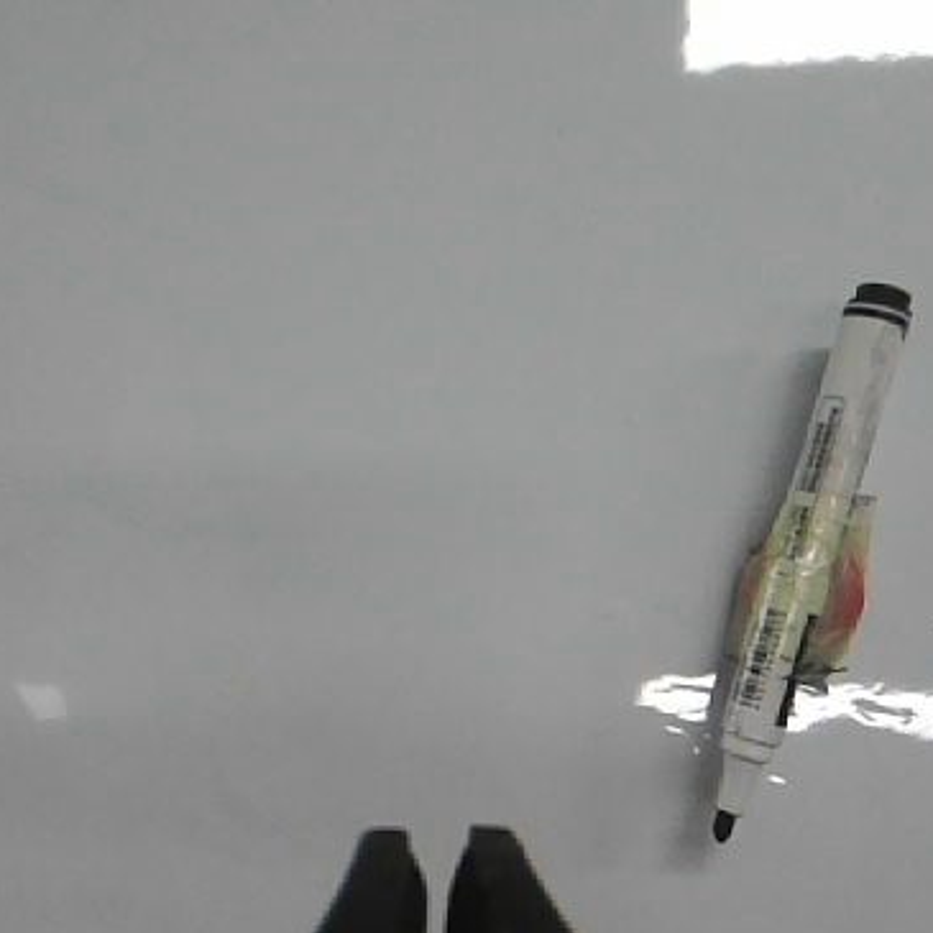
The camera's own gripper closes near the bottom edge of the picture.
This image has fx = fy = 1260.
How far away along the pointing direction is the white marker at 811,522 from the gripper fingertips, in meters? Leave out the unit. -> 0.183
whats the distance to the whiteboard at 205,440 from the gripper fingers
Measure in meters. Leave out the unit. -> 0.241
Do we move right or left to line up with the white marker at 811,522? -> right
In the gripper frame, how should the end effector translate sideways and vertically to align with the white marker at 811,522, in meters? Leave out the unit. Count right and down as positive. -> 0.091, 0.024
